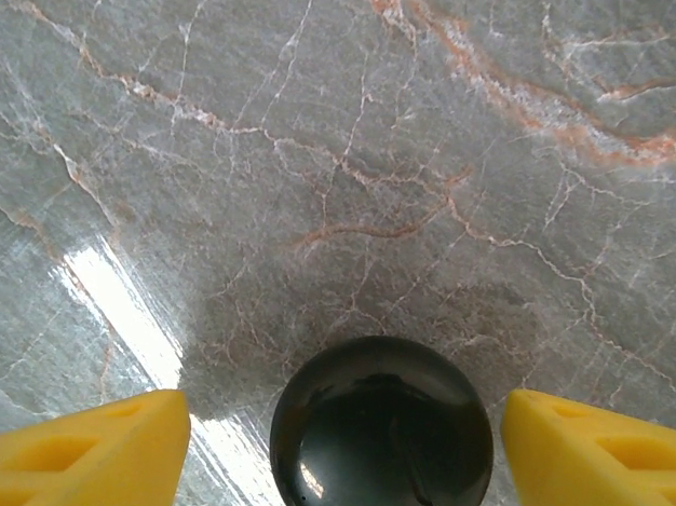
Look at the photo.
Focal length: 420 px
the surface at (124, 151) observed depth: 4.0 in
measured depth of the glossy black round charging case at (382, 432): 3.3 in
the surface at (308, 50) distance from viewpoint: 3.8 in
the surface at (23, 146) camera distance: 4.0 in
the surface at (258, 161) depth value: 3.9 in
depth reading for the surface at (39, 381): 4.3 in
